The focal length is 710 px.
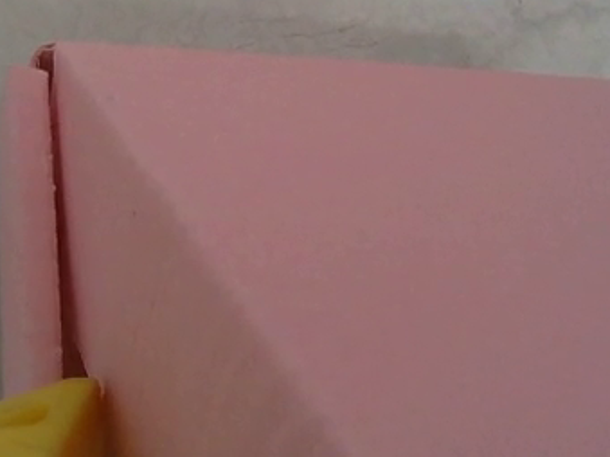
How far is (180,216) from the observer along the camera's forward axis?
75 mm

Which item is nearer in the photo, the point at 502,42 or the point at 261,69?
the point at 261,69

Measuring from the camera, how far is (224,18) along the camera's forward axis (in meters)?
0.18

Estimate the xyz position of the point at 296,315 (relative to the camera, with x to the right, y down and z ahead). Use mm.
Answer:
(-1, 8, 65)

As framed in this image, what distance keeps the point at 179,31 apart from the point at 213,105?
0.250 feet

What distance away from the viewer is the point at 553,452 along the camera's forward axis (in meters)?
0.06

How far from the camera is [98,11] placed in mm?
164

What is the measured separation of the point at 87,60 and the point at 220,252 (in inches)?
2.43

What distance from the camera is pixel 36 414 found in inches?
3.13

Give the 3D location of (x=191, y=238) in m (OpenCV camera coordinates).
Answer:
(-0.012, 0.001, 0.072)

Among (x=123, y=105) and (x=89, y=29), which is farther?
(x=89, y=29)

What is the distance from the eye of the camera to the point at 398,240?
0.265ft

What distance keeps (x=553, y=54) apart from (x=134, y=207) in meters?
0.19

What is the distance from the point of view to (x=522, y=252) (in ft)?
0.28

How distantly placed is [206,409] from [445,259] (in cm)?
3.0

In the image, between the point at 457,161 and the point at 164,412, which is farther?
the point at 457,161

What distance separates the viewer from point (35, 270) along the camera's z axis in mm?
104

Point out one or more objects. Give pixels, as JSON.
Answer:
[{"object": "box", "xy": [434, 294]}]
